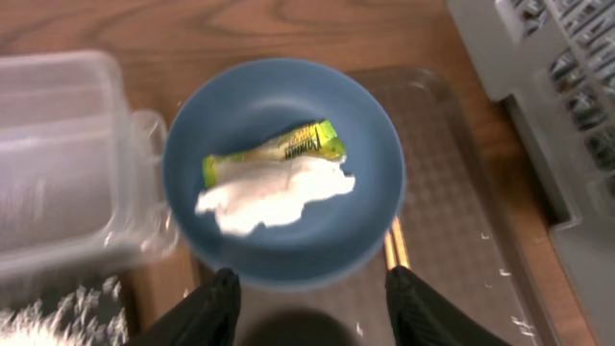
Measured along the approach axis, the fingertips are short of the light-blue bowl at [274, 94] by 23.8 centimeters.
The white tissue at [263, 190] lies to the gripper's left.
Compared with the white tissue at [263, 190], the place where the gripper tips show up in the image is lower.
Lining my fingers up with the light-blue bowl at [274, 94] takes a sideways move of 3.5 centimeters left.
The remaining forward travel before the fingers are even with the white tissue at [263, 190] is 15.6 centimeters.
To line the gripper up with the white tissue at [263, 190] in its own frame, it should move 3.8 centimeters left and 5.5 centimeters down.
